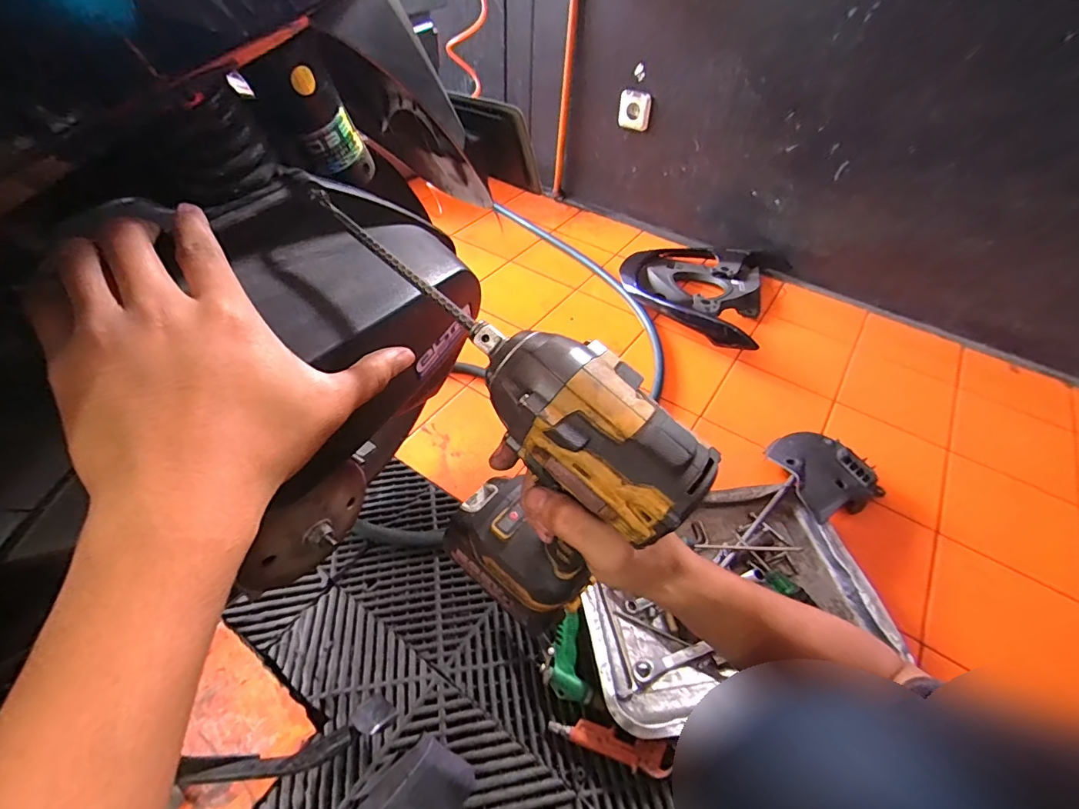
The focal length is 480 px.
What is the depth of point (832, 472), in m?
0.760
